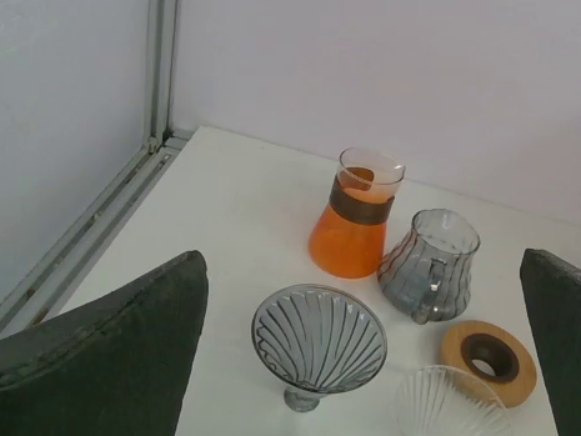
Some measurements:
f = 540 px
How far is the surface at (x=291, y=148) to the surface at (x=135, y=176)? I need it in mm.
220 millimetres

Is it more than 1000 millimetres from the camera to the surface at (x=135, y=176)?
No

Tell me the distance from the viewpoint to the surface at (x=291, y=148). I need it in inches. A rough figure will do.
32 inches

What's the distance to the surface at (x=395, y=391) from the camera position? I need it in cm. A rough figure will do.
50 centimetres

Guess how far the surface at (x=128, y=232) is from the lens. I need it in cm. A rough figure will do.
61 centimetres

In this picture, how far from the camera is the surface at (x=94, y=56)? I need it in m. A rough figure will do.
0.59 metres

